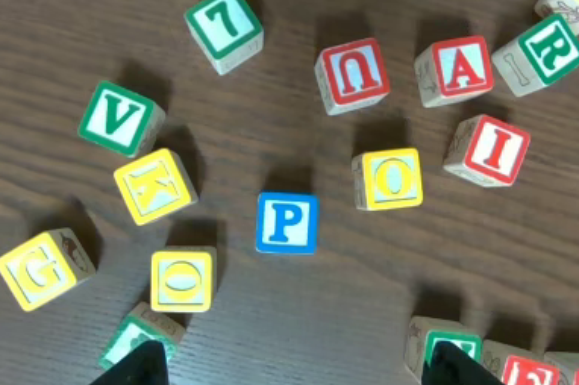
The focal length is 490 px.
- Slicing the image top to bottom at a point between the yellow-topped end cube located at column 184, row 266 and the yellow cube located at column 44, row 266, would the yellow-topped end cube located at column 184, row 266 be in the left or right half?
- Right
- Which direction, right or left, would the yellow cube located at column 44, row 266 need to go to end up on the other side of the yellow-topped end cube located at column 184, row 266 as seen by the camera?
- Right
- If a left-to-right scan line sweeps across the photo, does it pass the gripper after or before the green cube located at column 123, row 120?
- After
- Quick one, camera's view: which side of the green cube located at column 123, row 120 is farther from the gripper, left or right?
- Left
